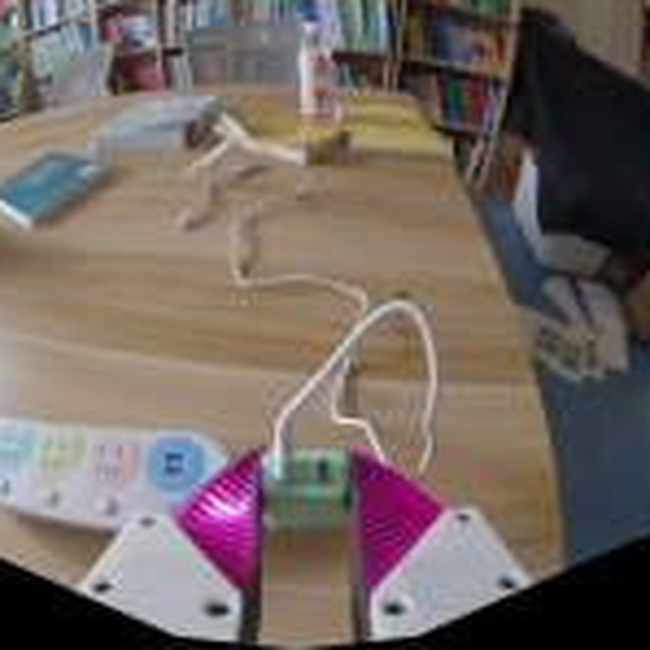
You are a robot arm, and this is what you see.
How far away from the viewer does the surface at column 10, row 198 sit? -> Roughly 466 mm.
How far away from the viewer does the surface at column 390, row 386 sit? -> Roughly 314 mm.
How far away from the viewer does the surface at column 285, row 124 sit? -> Roughly 633 mm.
